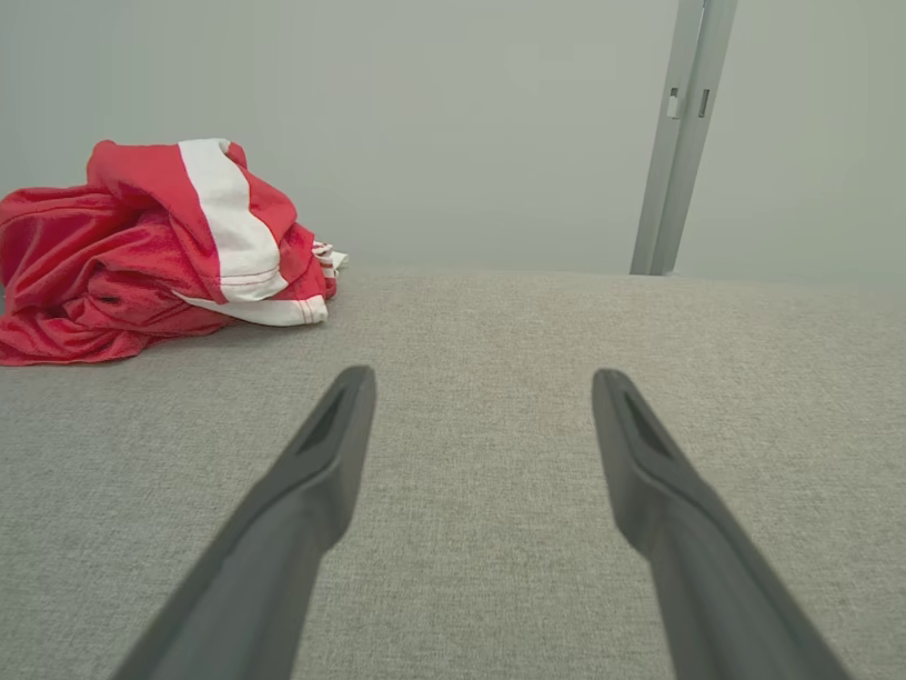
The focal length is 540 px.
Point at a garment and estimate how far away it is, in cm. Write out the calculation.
Position in the image: (163, 252)
Edge pixels: (154, 146), (162, 339)
Size in pixels = √((162 - 154)² + (339 - 146)²) = 193 px
True size ≈ 12.8 cm
Depth = focal length · true size / size in pixels = 540 · 12.8 / 193 = 35.8 cm
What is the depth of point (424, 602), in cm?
21.1
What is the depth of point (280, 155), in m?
0.740
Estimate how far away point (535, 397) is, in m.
0.313
